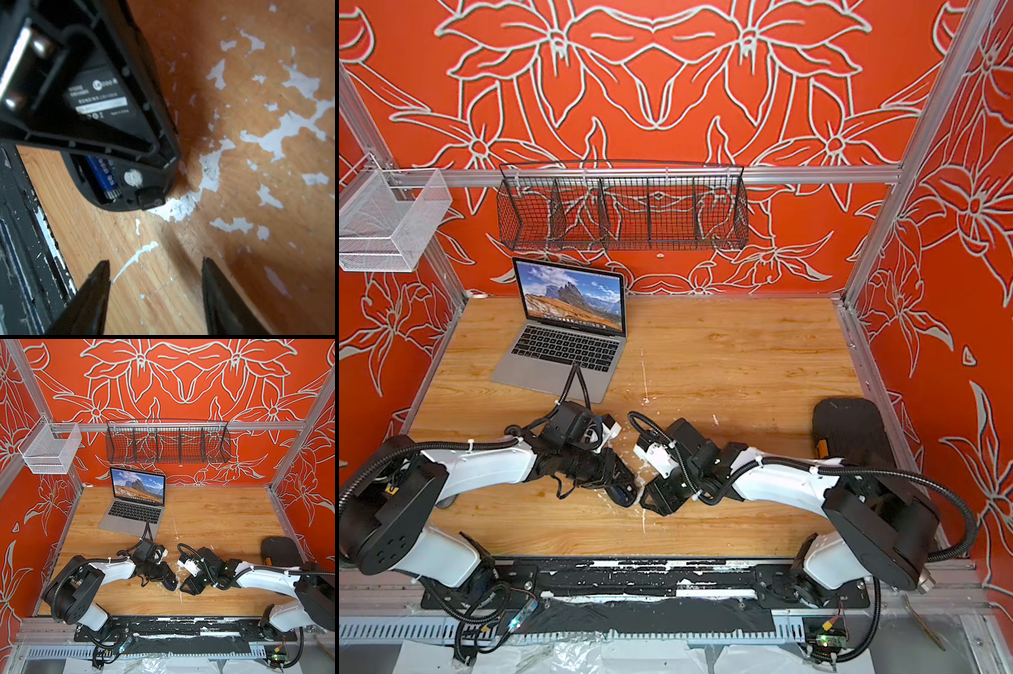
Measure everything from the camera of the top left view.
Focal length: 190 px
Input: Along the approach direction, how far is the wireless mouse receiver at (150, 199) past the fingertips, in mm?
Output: 22 millimetres
